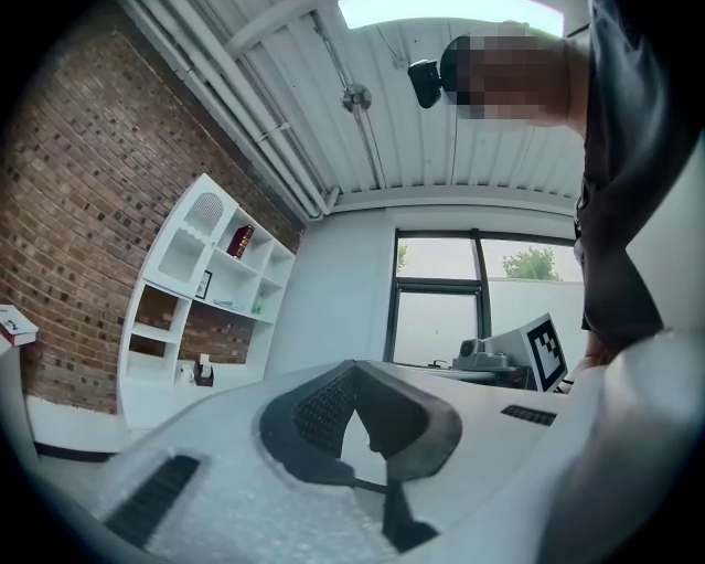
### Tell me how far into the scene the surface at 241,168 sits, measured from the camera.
Its depth is about 113.9 cm.

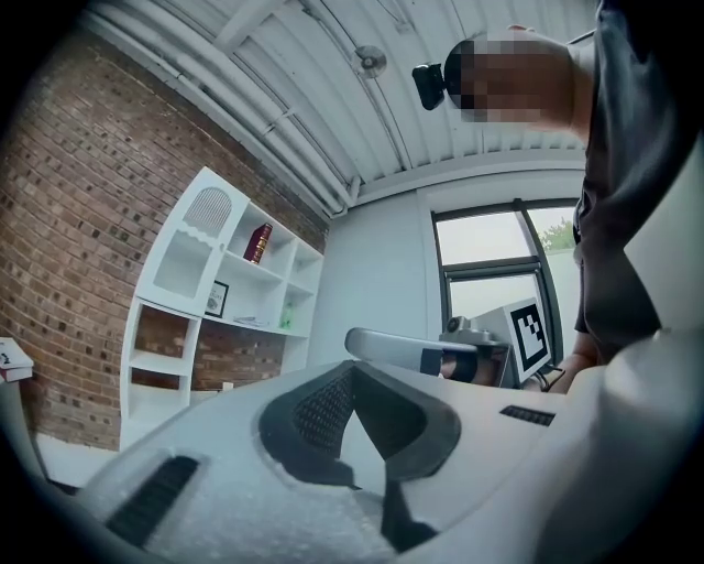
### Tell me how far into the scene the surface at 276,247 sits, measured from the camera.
Its depth is about 118.2 cm.

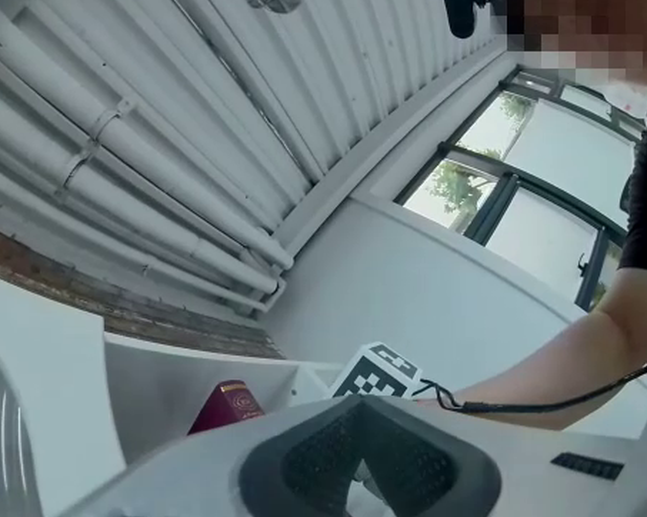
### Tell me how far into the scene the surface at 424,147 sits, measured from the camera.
Its depth is about 160.7 cm.

